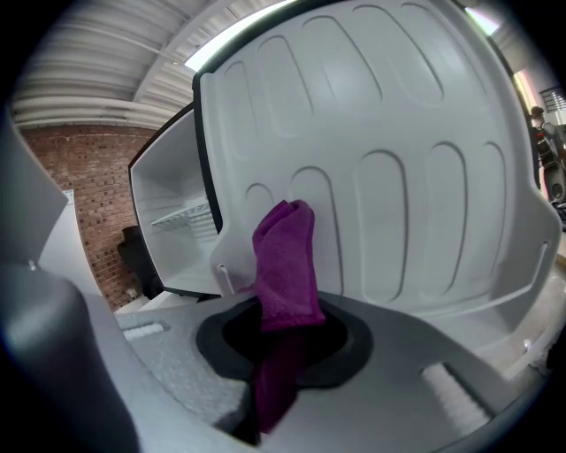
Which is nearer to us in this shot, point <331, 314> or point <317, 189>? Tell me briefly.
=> Point <331, 314>, it seems.
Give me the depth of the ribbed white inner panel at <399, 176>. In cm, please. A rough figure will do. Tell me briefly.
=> Somewhere near 8 centimetres.
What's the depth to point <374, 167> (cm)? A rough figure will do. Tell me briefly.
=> The depth is 9 centimetres.
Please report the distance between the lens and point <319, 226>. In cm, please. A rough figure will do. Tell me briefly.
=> Close to 12 centimetres.
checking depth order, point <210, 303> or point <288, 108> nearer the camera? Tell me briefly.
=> Point <210, 303>, it seems.
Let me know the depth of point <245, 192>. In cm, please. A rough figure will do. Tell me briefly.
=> It's roughly 15 centimetres from the lens.
